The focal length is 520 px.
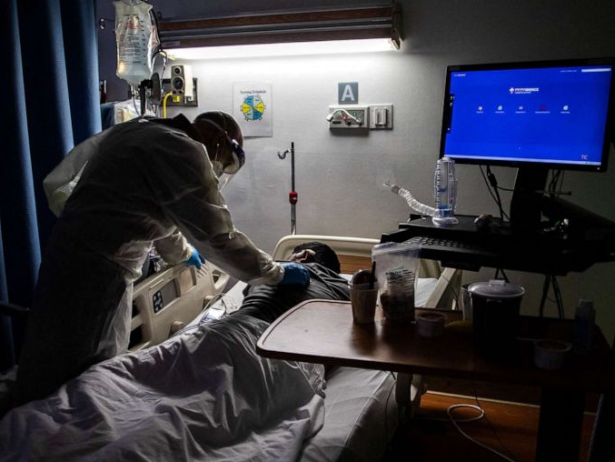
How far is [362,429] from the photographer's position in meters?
1.41

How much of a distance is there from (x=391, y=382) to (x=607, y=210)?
55.7 inches

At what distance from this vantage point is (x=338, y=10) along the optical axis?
232 centimetres

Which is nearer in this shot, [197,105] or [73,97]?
[73,97]

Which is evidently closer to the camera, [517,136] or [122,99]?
[517,136]

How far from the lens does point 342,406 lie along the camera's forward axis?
4.95 ft

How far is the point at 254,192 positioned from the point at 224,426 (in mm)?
1777

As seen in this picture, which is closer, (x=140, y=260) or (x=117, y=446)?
(x=117, y=446)

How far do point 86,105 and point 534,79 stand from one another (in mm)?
1938

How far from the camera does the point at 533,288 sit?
2.56 meters

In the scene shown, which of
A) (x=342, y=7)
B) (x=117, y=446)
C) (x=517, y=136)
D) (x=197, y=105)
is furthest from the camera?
(x=197, y=105)

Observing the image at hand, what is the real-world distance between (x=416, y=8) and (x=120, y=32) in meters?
1.43

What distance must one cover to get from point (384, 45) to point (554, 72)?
1028 mm

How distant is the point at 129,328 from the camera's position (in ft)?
6.05

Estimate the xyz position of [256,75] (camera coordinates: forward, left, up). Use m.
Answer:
(2.78, 0.27, 0.84)

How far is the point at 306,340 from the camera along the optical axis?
1.22 metres

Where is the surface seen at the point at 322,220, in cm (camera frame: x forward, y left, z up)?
(283, -8, 6)

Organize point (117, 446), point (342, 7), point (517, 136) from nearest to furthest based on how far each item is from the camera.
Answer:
point (117, 446), point (517, 136), point (342, 7)

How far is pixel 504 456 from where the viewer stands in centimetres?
212

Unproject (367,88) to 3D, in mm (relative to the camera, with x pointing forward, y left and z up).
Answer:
(2628, -304, 721)

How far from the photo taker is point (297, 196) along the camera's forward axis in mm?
2828

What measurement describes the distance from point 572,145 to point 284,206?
1.60 m

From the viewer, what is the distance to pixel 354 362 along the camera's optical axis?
1.11m
